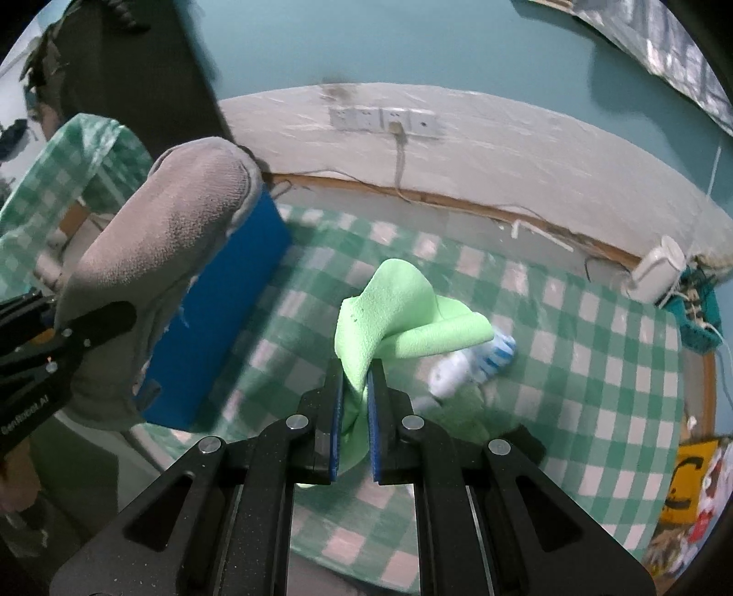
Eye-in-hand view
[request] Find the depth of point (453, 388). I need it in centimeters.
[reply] 25cm
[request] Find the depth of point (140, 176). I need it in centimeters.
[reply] 57cm
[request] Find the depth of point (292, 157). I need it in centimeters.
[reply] 98cm
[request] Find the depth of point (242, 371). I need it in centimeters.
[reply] 30cm
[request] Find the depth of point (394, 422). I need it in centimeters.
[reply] 8cm
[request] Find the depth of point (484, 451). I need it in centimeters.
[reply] 6cm
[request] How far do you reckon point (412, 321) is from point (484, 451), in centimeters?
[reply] 7cm
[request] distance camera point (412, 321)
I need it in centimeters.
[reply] 13cm
